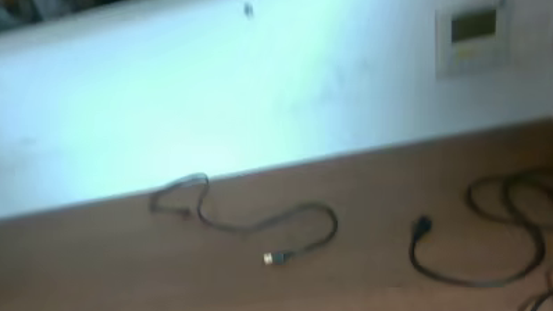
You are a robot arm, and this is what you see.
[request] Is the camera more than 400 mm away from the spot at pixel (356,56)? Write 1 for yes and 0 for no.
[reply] 1
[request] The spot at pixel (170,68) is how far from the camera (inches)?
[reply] 35.3 in.
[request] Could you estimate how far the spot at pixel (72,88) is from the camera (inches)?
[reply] 35.4 in.
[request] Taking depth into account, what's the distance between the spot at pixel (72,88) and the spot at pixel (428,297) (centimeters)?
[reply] 75.9 cm.
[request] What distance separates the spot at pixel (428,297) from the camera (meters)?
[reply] 0.594 m.
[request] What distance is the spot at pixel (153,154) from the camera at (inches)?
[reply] 38.3 in.
